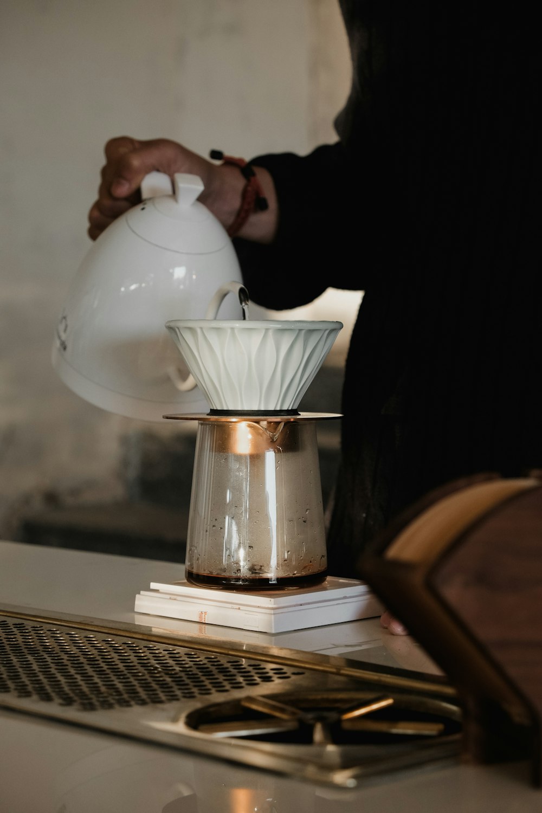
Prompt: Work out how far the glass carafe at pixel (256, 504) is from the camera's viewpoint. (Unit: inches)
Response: Around 37.5 inches.

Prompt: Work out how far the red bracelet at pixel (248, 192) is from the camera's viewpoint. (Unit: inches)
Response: Around 51.9 inches.

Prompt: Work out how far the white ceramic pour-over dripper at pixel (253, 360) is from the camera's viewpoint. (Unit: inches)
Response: Around 37.2 inches.

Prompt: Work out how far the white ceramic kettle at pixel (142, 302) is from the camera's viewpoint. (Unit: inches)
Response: Around 42.1 inches.

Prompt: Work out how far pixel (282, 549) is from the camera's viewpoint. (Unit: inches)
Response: Around 37.7 inches.

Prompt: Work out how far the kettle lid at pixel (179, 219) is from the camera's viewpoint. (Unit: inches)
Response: Around 42.6 inches.

